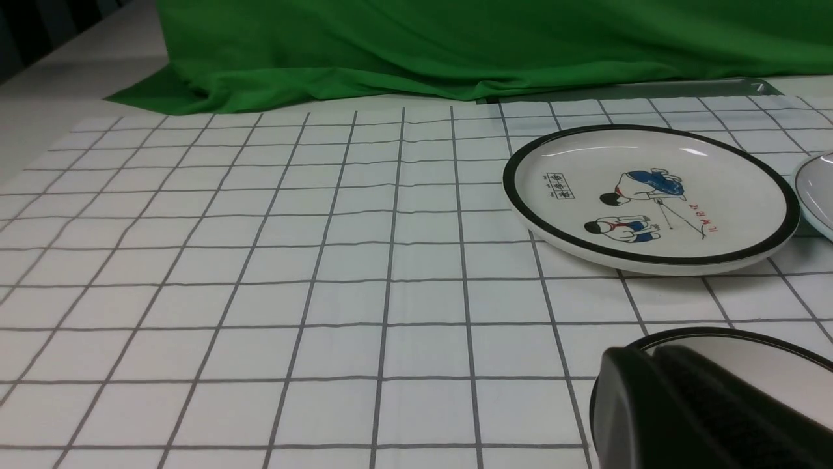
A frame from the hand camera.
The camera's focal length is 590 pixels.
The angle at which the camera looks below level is 35°.
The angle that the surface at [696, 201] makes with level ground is 1°.
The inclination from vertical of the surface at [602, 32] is 1°.
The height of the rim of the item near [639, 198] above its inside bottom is 0.018 m.
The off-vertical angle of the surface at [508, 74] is 72°.
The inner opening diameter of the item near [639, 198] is 0.177 m.
